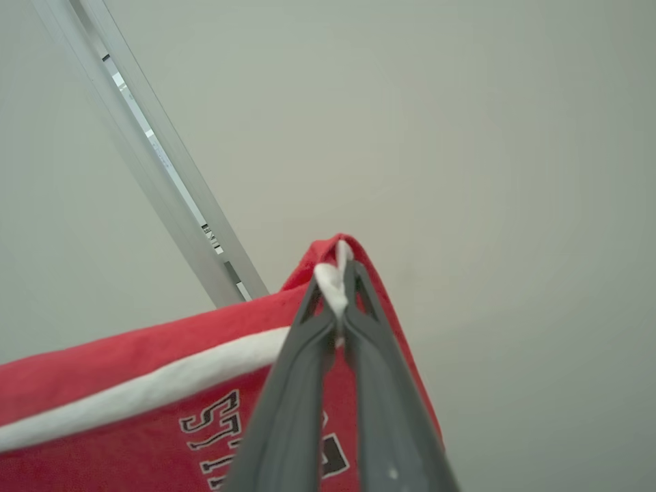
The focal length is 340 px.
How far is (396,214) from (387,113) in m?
0.12

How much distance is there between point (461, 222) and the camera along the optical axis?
0.41m

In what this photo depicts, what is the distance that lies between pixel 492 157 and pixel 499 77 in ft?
0.29

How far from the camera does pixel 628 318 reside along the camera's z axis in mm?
417

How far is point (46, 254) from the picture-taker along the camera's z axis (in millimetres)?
457

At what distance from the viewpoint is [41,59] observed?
1.236 ft

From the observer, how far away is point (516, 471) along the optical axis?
19.48 inches

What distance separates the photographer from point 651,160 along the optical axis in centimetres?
37.2

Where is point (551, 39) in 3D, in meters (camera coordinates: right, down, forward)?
(0.242, -0.223, 0.353)

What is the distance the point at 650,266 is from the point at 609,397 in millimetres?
188

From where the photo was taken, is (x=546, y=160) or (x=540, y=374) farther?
(x=540, y=374)

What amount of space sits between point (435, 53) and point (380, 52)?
2.40 inches

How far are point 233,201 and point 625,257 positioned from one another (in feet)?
1.61

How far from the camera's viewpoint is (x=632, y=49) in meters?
0.34

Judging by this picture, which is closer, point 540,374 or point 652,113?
point 652,113

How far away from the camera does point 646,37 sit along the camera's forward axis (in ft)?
1.10

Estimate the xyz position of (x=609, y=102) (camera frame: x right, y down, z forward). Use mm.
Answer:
(315, -160, 364)

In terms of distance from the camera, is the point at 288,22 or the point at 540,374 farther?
the point at 540,374

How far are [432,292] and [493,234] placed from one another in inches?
4.11

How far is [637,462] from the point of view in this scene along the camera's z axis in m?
0.47

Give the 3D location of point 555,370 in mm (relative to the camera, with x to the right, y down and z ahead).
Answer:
(308, 168, 447)
